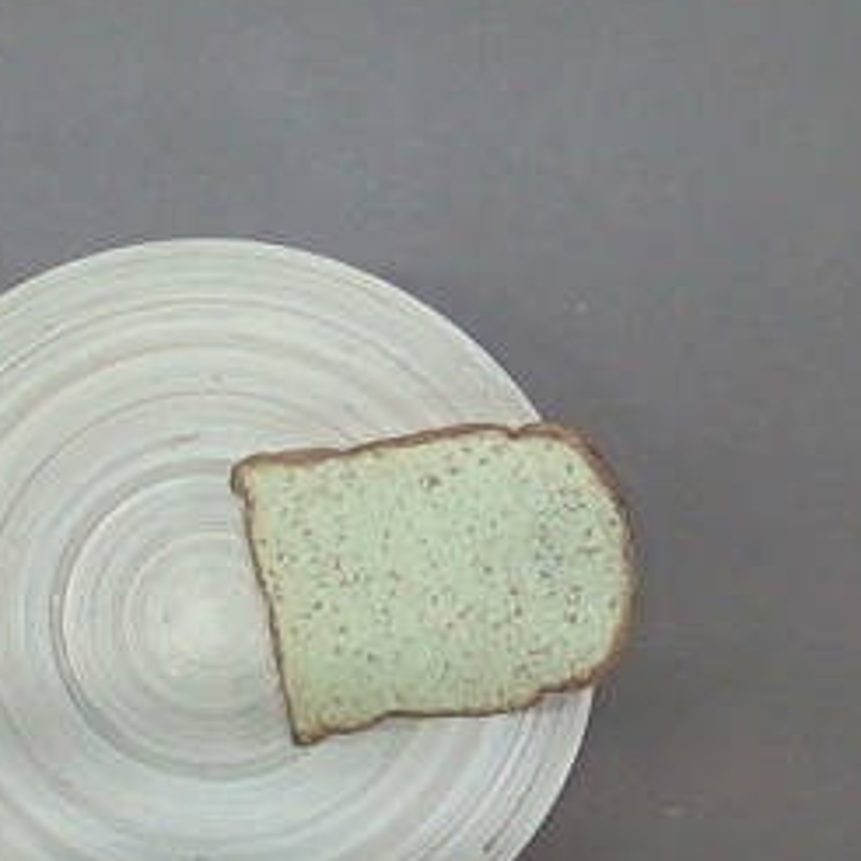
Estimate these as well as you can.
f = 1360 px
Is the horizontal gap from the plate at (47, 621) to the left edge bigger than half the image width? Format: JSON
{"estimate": "no"}
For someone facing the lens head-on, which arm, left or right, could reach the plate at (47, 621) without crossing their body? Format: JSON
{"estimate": "right"}
